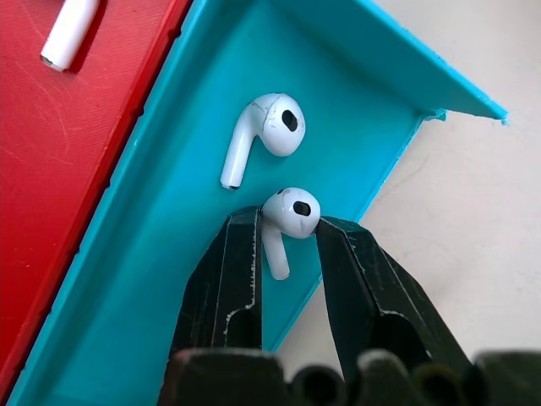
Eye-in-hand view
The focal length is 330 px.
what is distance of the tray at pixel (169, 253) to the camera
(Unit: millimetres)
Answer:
103
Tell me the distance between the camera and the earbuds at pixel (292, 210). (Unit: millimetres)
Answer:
92
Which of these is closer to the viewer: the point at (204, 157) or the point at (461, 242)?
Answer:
point at (204, 157)
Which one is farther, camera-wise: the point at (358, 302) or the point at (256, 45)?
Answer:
point at (256, 45)
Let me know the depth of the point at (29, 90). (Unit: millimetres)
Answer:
83
